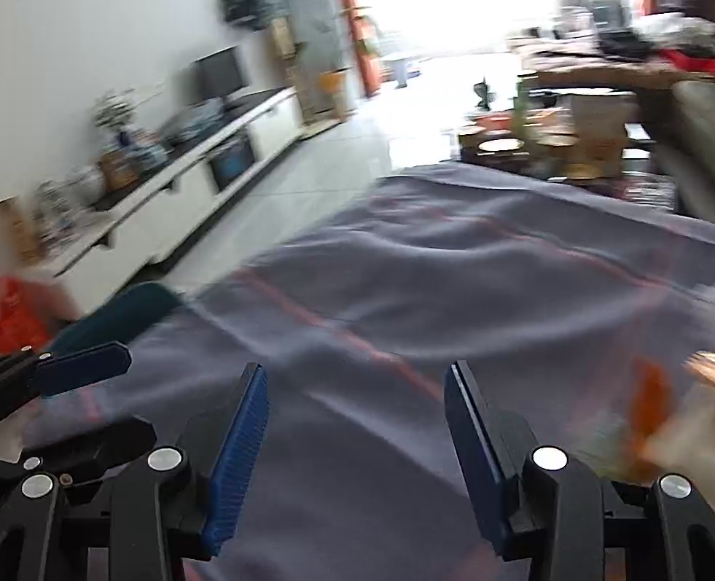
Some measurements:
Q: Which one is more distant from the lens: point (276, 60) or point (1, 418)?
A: point (276, 60)
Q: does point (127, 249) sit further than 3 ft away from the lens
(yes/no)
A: yes
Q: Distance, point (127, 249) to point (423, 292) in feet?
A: 5.5
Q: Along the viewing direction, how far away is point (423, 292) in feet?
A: 1.0
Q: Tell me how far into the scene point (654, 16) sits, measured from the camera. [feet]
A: 6.7
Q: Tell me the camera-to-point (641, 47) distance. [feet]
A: 6.3
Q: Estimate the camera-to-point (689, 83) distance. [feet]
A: 4.9
